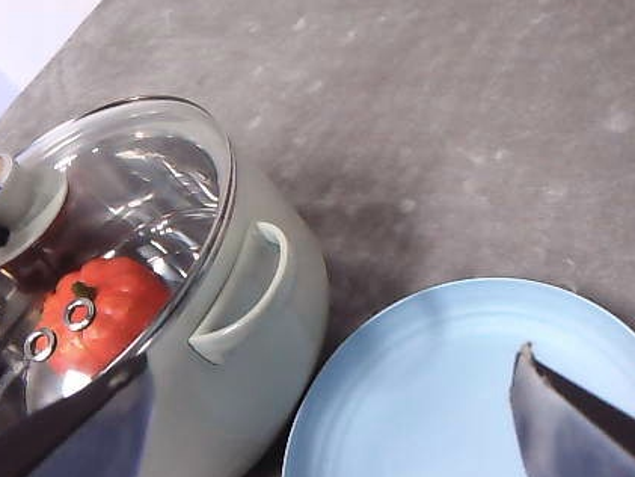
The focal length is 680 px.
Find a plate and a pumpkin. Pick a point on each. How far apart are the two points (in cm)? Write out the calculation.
Plate: at (472, 440), depth ≈ 35.5 cm
Pumpkin: at (103, 304), depth ≈ 38.3 cm
Gap across the image ≈ 21.3 cm
Depth gap = 38.3 − 35.5 = 2.8 cm
Total distance = √(gap across the image² + depth gap²) = √(21.3² + 2.8²) = 21.5 cm
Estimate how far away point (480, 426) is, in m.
0.357
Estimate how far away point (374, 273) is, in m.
0.452
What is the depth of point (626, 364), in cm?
33.0
